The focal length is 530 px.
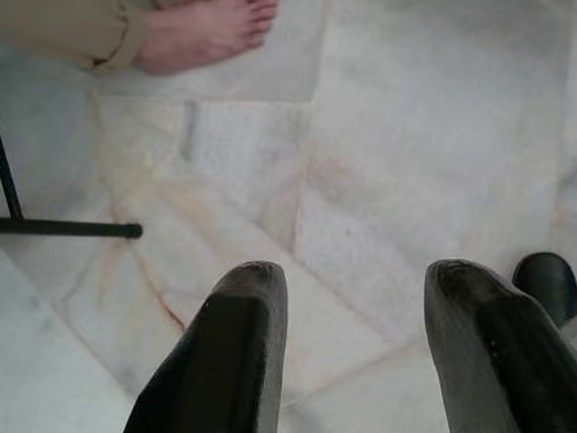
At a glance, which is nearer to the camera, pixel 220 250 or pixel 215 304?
pixel 215 304

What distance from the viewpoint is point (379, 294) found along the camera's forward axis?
0.664 meters

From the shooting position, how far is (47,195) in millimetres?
892

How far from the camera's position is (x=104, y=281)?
2.721 ft

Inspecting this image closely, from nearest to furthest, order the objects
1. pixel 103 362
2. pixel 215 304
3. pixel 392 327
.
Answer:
1. pixel 215 304
2. pixel 392 327
3. pixel 103 362

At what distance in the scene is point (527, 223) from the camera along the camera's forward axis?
0.613m

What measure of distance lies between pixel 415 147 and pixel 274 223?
21.5 cm

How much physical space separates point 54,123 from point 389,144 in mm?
572

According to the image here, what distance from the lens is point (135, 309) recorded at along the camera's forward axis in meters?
0.800

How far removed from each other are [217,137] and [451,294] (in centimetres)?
73.1

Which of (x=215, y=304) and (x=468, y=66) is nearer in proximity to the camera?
(x=215, y=304)

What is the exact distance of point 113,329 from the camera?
2.658 ft

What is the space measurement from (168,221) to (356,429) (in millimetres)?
402

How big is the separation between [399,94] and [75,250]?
0.556 m

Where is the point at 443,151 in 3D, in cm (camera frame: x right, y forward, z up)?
(19.8, 66.3, 8.3)

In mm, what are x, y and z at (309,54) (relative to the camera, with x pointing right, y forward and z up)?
(31, 758, 230)

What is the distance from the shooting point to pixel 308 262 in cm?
70.3

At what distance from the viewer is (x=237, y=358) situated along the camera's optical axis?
0.212ft

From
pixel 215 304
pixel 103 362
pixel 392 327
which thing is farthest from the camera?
pixel 103 362

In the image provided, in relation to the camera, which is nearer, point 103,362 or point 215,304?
point 215,304

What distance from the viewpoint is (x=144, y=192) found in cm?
82.4

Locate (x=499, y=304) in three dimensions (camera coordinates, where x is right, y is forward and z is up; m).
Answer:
(0.030, 0.072, -0.012)

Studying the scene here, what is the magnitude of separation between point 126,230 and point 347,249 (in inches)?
13.40
